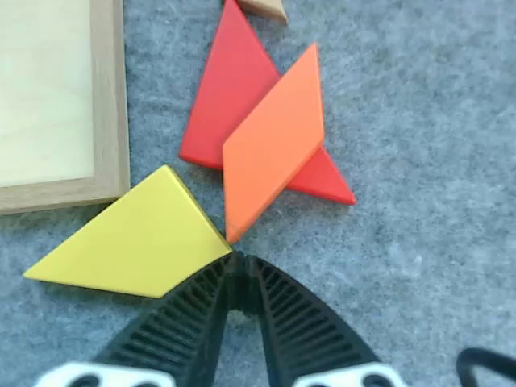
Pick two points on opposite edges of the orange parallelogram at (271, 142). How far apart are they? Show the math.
Physical size ≈ 2.7 cm
Edge pixels: (245, 119), (301, 169)
Apparent size = √((301 − 245)² + (169 − 119)²) = 75 px
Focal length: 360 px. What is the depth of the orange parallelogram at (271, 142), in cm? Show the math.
Distance from the camera = focal length × physical size ÷ apparent size = 360 × 2.7 ÷ 75 = 13.0 cm
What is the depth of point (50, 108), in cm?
15.4
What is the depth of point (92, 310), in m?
0.140
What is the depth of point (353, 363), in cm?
8.0
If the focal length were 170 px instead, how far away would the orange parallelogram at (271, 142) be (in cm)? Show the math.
Distance from the camera = focal length × physical size ÷ apparent size = 170 × 2.7 ÷ 75 = 6.1 cm
